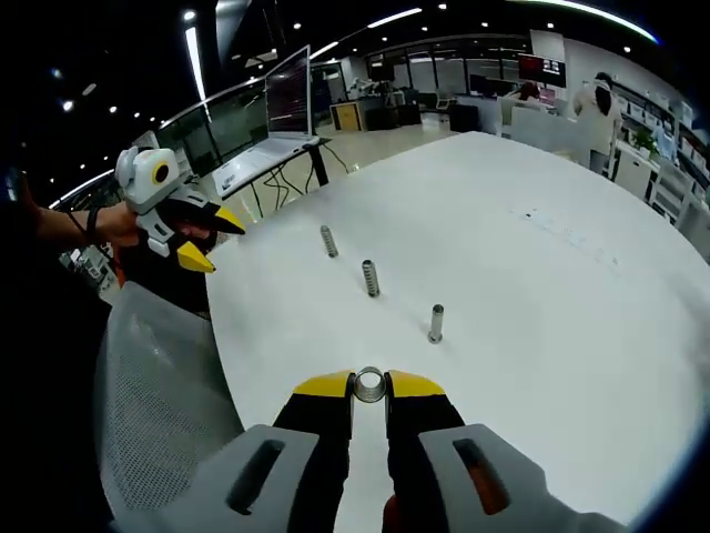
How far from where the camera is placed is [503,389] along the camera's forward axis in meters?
0.19

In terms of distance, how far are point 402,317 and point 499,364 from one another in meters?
0.13

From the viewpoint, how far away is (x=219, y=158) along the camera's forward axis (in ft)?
15.28

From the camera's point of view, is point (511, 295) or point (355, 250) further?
point (355, 250)

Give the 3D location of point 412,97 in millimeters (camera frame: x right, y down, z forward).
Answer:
(1077, -3895, 4110)

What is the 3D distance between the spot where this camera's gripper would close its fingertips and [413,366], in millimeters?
129

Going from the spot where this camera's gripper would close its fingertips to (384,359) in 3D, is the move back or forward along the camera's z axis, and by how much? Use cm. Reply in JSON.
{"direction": "forward", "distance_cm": 12.5}

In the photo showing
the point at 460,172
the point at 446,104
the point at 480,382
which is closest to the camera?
the point at 480,382

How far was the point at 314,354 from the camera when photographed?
26.9cm

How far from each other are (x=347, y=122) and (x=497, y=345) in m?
5.43

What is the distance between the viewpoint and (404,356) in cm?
24.7

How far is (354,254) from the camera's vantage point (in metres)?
0.39

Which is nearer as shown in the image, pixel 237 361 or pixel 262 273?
pixel 237 361

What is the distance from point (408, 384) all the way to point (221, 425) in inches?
10.95

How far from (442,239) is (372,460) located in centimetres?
33.3

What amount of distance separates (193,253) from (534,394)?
397 mm

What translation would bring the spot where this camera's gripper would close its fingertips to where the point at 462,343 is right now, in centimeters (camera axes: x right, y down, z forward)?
(10.8, 2.0, 11.7)

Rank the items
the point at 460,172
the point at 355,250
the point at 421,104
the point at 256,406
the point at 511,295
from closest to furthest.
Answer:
the point at 256,406, the point at 511,295, the point at 355,250, the point at 460,172, the point at 421,104

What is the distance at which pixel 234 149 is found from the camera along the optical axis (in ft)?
15.19

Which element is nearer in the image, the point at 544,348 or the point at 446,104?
the point at 544,348

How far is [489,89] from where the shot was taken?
3.08 m

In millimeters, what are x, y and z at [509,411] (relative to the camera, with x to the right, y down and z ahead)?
(148, 141, 173)

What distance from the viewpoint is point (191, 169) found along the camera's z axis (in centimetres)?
453.9

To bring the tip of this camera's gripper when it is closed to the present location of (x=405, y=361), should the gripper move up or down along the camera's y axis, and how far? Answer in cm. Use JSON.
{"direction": "down", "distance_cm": 3.7}

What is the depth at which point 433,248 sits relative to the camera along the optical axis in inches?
14.33

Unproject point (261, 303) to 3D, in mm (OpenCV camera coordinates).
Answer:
(-164, 51, 348)

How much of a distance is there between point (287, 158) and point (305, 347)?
0.41 m
